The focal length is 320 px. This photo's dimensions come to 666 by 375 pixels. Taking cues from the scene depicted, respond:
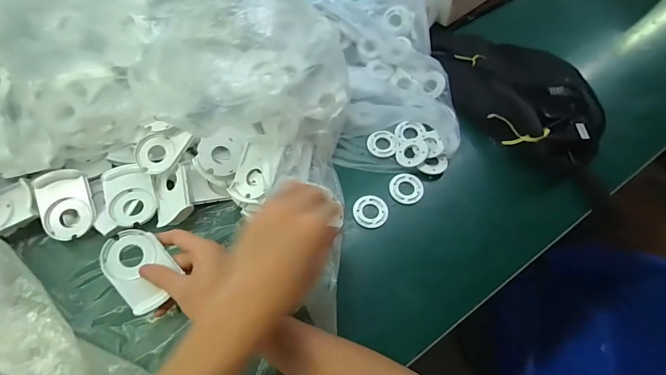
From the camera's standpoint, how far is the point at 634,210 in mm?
1092

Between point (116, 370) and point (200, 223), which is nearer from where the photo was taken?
point (116, 370)

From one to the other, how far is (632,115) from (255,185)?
0.719 meters

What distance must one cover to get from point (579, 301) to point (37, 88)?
5.260 feet

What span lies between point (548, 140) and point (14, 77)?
0.688m

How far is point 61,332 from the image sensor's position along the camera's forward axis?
0.338m

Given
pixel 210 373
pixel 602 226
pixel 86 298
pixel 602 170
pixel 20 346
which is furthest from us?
pixel 602 226

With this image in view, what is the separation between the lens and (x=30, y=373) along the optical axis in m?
0.315

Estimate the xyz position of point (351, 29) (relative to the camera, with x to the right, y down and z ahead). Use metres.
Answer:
(0.031, -0.263, 0.539)

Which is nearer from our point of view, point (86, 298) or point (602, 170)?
point (86, 298)

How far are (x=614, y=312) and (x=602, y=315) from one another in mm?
44

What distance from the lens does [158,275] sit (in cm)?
32.2

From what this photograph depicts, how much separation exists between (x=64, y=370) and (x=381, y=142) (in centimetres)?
44.6

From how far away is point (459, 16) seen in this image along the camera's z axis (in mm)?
553

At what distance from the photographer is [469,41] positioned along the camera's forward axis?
530 mm

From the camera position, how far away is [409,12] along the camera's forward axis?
52.4 centimetres

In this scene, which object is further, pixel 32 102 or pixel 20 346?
pixel 32 102

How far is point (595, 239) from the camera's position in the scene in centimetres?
106.3

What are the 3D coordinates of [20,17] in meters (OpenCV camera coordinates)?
(-0.415, -0.226, 0.429)

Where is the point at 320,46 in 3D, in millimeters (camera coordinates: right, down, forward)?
(-17, -194, 443)

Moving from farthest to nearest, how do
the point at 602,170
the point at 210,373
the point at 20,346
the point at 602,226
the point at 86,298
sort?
the point at 602,226 → the point at 602,170 → the point at 86,298 → the point at 20,346 → the point at 210,373

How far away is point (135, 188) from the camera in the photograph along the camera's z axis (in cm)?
42.0

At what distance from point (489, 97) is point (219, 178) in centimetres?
39.2
